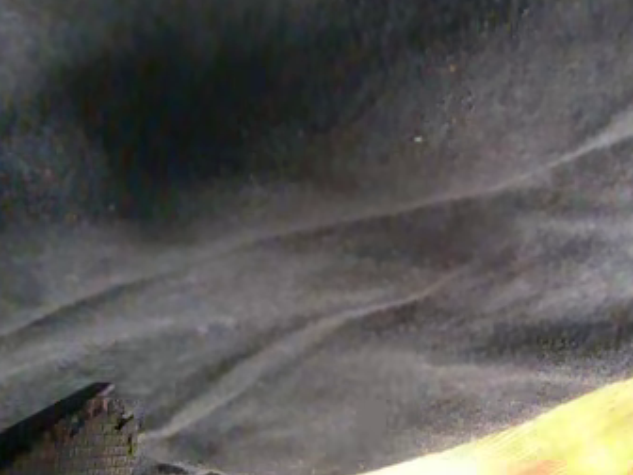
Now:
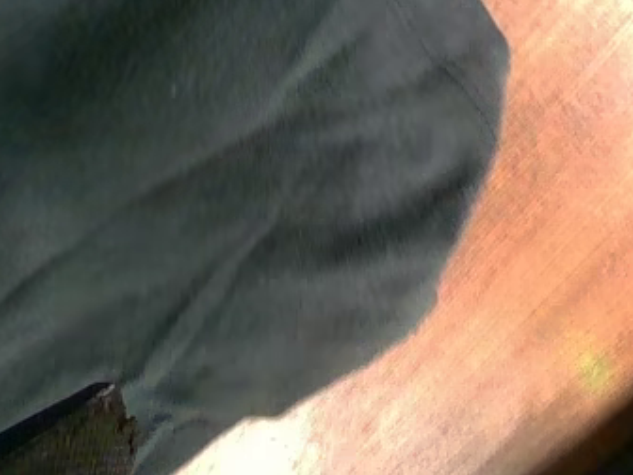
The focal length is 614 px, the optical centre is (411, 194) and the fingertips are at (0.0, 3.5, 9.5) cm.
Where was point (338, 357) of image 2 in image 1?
[416, 443]
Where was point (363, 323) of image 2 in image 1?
[467, 416]
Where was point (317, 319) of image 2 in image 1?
[412, 401]
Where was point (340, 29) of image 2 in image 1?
out of view
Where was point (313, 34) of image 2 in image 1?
[620, 114]
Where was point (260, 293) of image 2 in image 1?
[356, 361]
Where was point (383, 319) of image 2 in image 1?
[497, 418]
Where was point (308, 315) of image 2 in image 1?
[402, 395]
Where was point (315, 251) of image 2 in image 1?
[465, 337]
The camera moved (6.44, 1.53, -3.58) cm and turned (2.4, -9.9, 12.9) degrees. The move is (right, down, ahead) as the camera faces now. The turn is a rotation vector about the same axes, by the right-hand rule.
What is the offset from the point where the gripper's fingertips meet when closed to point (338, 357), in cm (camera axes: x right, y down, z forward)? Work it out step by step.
Same point in image 1: (416, 443)
Lens distortion: small
With the camera's turn undone = (416, 443) rotated by (-2.4, 9.9, -12.9) degrees = (585, 460)
Disparity in x = 585 − 338 = 247 px
Pixels from centre = 585 − 411 = 174 px
Depth = (focal length × move right − pixels from centre × move ahead) ÷ disparity = (614 × 6.44 − 174 × (-3.58)) ÷ 247 = (3954.16 − (-622.92)) ÷ 247 = 4577.08 ÷ 247 = 18.5 cm
Right of the camera = (x − centre x) × depth ÷ focal length = (338 − 411) × 18.5 ÷ 614 = -2.2 cm
Down from the camera = (y − centre y) × depth ÷ focal length = (357 − 194) × 18.5 ÷ 614 = 4.9 cm
Offset = (right, down, depth) − fingertips = (-2.2, 4.9, 18.5) − (0.0, 3.5, 9.5) = (-2.2, 1.4, 9.0) cm
Between the fingers? no
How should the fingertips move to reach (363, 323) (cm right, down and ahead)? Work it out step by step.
Same point in image 1: (467, 416)
Lens distortion: small
With the camera's turn undone = (467, 416) rotated by (-2.4, 9.9, -12.9) degrees = (632, 423)
Disparity in x = 632 − 363 = 269 px
Pixels from centre = 632 − 411 = 221 px
Depth = (focal length × move right − pixels from centre × move ahead) ÷ disparity = (614 × 6.44 − 221 × (-3.58)) ÷ 269 = (3954.16 − (-791.18)) ÷ 269 = 4745.34 ÷ 269 = 17.6 cm
Right of the camera = (x − centre x) × depth ÷ focal length = (363 − 411) × 17.6 ÷ 614 = -1.4 cm
Down from the camera = (y − centre y) × depth ÷ focal length = (323 − 194) × 17.6 ÷ 614 = 3.7 cm
Offset = (right, down, depth) − fingertips = (-1.4, 3.7, 17.6) − (0.0, 3.5, 9.5) = (-1.4, 0.2, 8.1) cm
Between the fingers? no
